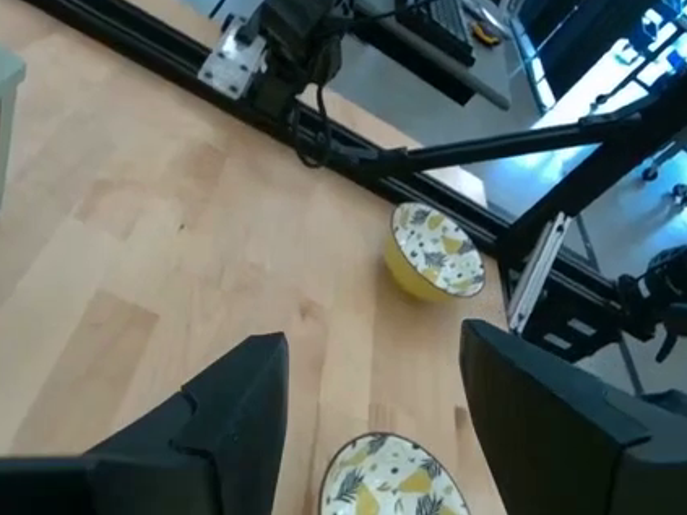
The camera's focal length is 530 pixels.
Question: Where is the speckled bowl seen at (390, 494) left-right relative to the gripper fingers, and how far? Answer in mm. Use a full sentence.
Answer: The side offset from the fingertips to the speckled bowl seen at (390, 494) works out to 39 millimetres to the right.

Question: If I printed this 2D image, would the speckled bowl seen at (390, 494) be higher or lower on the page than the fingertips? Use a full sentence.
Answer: The speckled bowl seen at (390, 494) is lower in the 2D image.

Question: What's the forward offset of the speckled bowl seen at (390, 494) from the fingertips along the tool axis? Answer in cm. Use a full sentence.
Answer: The approach-axis offset between the TCP and the speckled bowl seen at (390, 494) is 20 centimetres.

